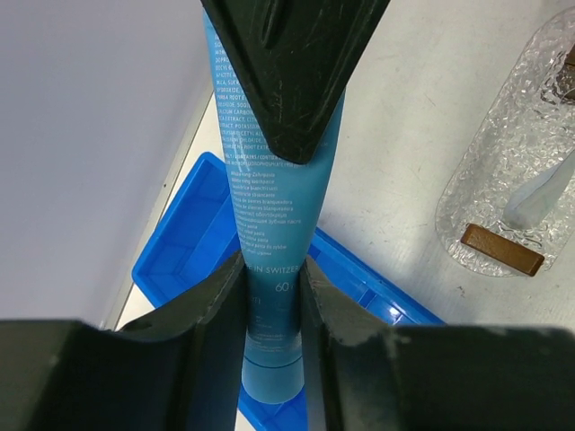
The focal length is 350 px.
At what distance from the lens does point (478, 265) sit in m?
0.362

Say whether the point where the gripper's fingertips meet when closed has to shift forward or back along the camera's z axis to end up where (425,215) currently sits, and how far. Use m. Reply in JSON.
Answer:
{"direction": "forward", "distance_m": 0.243}

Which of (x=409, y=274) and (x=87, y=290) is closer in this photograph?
(x=409, y=274)

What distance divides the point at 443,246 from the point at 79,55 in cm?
48.0

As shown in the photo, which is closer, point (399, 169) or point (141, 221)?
point (399, 169)

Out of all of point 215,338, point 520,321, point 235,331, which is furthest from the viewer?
point 520,321

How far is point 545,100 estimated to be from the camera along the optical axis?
1.159 feet

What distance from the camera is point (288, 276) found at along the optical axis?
12.4 cm

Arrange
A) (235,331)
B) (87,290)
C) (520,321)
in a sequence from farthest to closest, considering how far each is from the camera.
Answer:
1. (87,290)
2. (520,321)
3. (235,331)

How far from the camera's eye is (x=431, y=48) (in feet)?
1.357

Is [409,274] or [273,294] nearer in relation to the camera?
[273,294]

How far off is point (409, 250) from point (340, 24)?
34.6 cm

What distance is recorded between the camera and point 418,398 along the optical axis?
29mm

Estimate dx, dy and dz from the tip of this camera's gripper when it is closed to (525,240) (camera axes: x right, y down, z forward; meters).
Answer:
(0.209, 0.000, 0.148)

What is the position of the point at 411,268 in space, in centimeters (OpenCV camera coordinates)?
(14.0, 5.4, 39.2)

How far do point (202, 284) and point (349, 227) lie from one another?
0.342 metres

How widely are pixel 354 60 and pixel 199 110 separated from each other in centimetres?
53.4

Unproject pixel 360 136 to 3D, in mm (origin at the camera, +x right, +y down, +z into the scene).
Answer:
(94, -104, 440)

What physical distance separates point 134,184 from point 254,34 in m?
0.529

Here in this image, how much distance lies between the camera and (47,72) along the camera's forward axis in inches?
15.82

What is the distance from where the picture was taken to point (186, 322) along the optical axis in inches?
2.97

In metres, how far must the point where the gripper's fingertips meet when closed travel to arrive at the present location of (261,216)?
0.038

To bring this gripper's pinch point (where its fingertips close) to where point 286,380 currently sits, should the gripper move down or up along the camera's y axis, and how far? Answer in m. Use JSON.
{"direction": "down", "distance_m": 0.049}

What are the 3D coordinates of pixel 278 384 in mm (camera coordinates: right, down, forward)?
(-3, 68, 144)

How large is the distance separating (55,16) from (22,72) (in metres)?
0.072

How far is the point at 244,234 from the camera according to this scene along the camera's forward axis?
121 mm

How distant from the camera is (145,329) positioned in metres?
0.069
